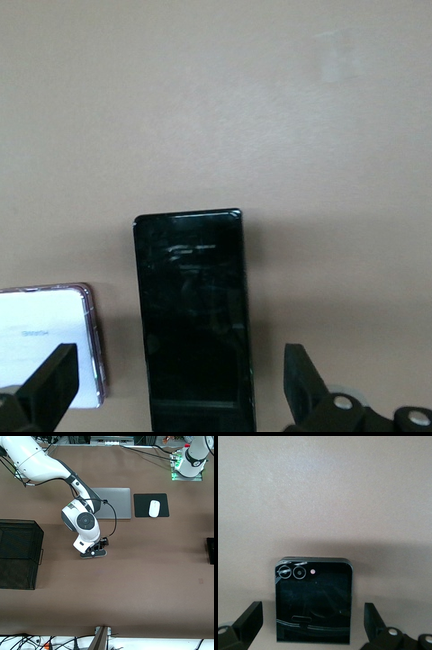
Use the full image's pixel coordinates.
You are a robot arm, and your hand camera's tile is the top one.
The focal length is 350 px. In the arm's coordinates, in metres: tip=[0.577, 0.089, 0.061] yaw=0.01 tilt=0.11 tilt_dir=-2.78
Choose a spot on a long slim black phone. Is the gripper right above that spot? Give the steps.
Long slim black phone: pixel (192, 315)
Spot straight below the gripper: (197, 305)
Gap right in the picture ≈ -0.002 m
Gap up in the picture ≈ -0.006 m
Picture right, in the arm's axes = (cos(yaw), sin(yaw)) = (cos(0.01), sin(0.01)) = (1.000, 0.010)
Picture up, in the arm's axes = (-sin(yaw), cos(yaw)) = (-0.010, 1.000)
Move = gap right × picture right + gap up × picture up = -0.002 × (1.000, 0.010) + (-0.006) × (-0.010, 1.000) = (-0.002, -0.006) m
New position = tip + move = (0.577, 0.089) + (-0.002, -0.006) = (0.575, 0.083) m
Distance to move = √((-0.002)² + (-0.006)²) = 0.006 m
Lined up (within 0.02 m)? 0.006 < 0.02, so yes
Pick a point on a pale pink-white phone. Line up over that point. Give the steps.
Pale pink-white phone: pixel (40, 338)
Spot straight below the gripper: (197, 305)
Gap right in the picture ≈ -0.108 m
Gap up in the picture ≈ -0.025 m
Picture right, in the arm's axes = (cos(yaw), sin(yaw)) = (cos(0.01), sin(0.01)) = (1.000, 0.010)
Picture up, in the arm's axes = (-sin(yaw), cos(yaw)) = (-0.010, 1.000)
Move = gap right × picture right + gap up × picture up = -0.108 × (1.000, 0.010) + (-0.025) × (-0.010, 1.000) = (-0.108, -0.026) m
New position = tip + move = (0.577, 0.089) + (-0.108, -0.026) = (0.469, 0.063) m
Distance to move = √((-0.108)² + (-0.026)²) = 0.111 m
Lined up to begin with (within 0.02 m)? 0.111 ≥ 0.02, so no
